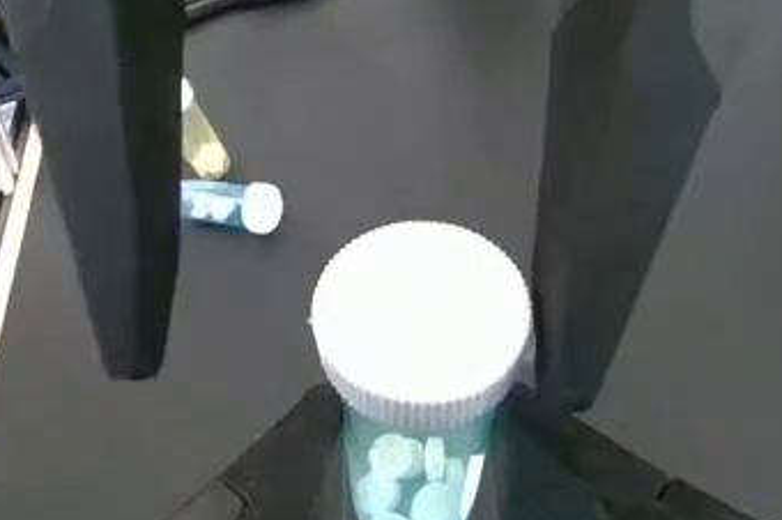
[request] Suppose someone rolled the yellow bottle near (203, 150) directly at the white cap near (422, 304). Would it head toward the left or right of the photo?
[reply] right
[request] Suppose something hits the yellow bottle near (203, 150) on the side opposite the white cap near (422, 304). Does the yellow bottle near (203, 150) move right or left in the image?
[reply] right
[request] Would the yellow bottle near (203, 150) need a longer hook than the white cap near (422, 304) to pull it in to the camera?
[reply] yes
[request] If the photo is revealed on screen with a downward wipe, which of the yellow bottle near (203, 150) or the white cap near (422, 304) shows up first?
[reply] the yellow bottle
